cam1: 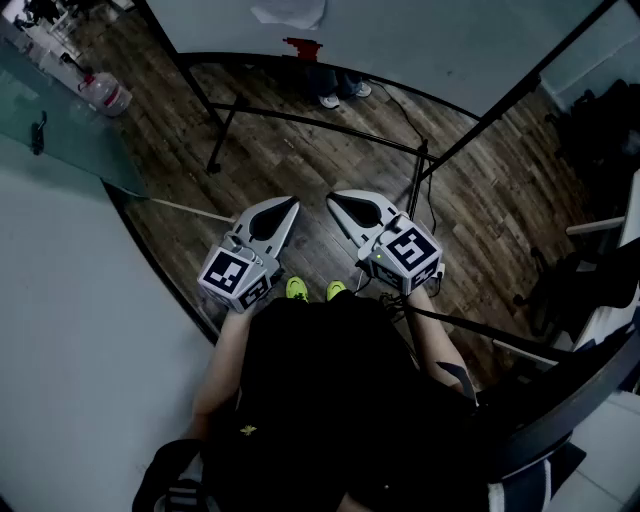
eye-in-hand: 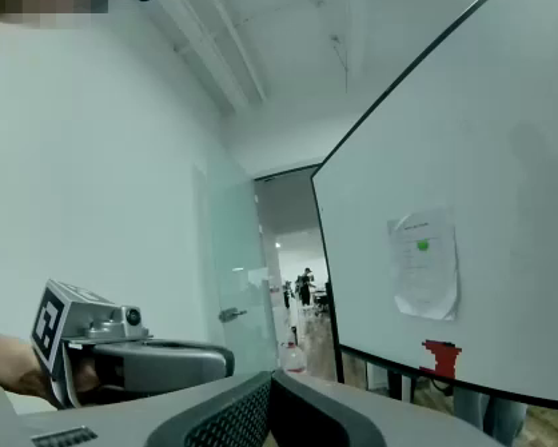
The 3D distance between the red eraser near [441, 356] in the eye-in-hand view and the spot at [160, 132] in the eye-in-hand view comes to 192 cm.
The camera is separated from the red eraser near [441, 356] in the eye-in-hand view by 37 cm.
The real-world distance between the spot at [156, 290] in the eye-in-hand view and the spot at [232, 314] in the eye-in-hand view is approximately 51 cm.
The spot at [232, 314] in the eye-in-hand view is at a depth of 121 cm.
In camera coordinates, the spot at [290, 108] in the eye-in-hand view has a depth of 242 cm.
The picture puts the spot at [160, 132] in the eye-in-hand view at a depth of 136 cm.
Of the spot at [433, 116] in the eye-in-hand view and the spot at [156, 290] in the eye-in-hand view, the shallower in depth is the spot at [433, 116] in the eye-in-hand view.
